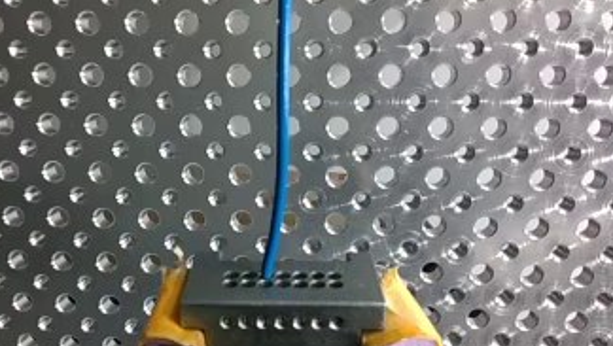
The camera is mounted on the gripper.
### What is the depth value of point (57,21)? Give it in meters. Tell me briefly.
The z-distance from the camera to point (57,21) is 0.228 meters.

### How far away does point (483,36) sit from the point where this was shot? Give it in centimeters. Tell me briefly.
Point (483,36) lies at roughly 22.4 centimeters from the camera.

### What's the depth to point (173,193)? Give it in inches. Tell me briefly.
Relative to the camera, point (173,193) sits at a depth of 9.4 inches.

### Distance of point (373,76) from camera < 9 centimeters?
no

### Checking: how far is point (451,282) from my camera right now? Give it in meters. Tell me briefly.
Point (451,282) sits 0.242 meters from the camera.

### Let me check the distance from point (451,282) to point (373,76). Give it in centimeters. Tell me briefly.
Taking depth into account, point (451,282) and point (373,76) are 9.2 centimeters apart.

